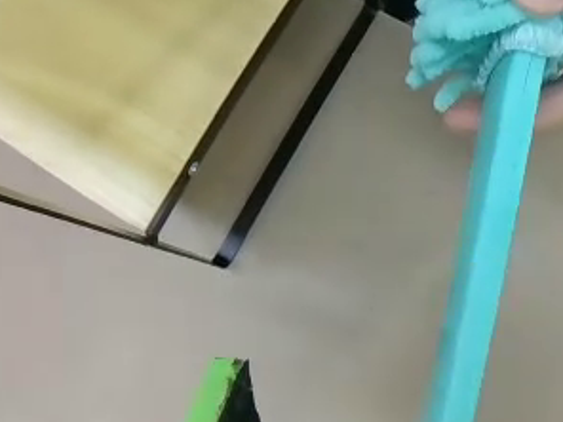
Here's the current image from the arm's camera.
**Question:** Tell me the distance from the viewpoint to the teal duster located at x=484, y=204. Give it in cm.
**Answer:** 15.9

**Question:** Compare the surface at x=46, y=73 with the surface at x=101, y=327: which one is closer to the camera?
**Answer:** surface at x=46, y=73

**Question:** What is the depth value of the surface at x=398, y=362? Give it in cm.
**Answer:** 43.2

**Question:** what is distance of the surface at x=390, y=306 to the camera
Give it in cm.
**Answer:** 43.7

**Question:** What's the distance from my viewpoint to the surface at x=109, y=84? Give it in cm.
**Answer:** 30.8

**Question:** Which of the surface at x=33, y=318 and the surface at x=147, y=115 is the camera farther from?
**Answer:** surface at x=33, y=318

